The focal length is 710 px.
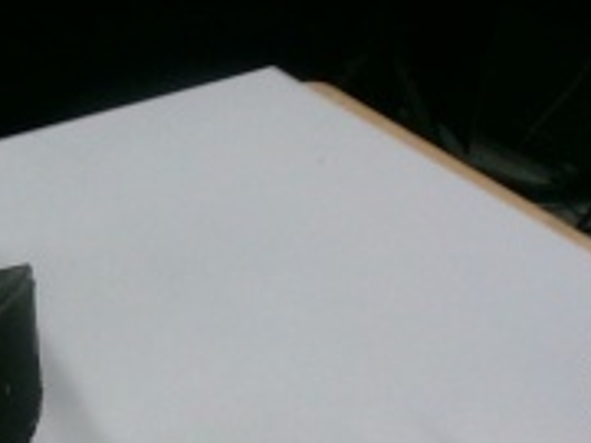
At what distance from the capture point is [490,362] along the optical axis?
1.390 ft

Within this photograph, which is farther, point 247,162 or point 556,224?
point 247,162

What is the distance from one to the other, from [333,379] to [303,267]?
10.5 centimetres

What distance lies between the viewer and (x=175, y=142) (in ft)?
2.061

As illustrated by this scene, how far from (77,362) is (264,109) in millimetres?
350

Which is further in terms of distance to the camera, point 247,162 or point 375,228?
point 247,162

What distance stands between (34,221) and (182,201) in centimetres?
11.2

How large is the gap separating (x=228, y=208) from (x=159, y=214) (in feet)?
0.173

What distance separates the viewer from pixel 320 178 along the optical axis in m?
0.590

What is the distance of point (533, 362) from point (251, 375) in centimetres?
16.7

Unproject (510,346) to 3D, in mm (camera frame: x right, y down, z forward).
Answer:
(130, 76, 437)

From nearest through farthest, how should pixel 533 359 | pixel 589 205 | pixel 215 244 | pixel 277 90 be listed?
pixel 533 359, pixel 215 244, pixel 277 90, pixel 589 205

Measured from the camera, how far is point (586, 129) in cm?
166.5

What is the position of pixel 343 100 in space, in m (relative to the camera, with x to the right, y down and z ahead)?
(0.047, -0.123, 0.744)

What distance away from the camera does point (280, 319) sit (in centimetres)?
44.8

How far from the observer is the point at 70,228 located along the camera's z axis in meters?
0.518

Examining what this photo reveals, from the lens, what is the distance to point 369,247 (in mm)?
513

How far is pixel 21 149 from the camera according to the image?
2.003 feet

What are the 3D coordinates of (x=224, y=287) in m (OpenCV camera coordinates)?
(-0.048, 0.044, 0.472)

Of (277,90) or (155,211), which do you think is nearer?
(155,211)

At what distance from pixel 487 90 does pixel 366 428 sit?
1470 millimetres

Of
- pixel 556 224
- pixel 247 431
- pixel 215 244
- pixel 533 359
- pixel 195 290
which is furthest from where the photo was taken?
pixel 556 224

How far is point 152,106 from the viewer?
0.686 m
